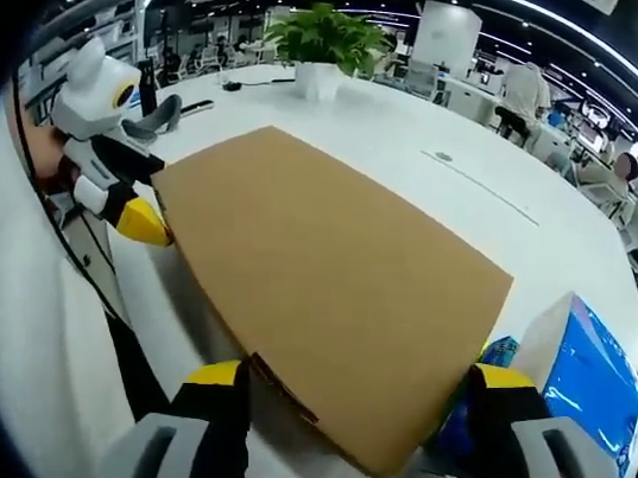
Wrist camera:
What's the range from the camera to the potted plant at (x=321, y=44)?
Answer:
0.532 m
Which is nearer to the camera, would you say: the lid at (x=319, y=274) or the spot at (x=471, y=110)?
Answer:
the lid at (x=319, y=274)
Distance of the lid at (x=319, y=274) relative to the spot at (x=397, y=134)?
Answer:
0.521 m
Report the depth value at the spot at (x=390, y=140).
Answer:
0.507 m
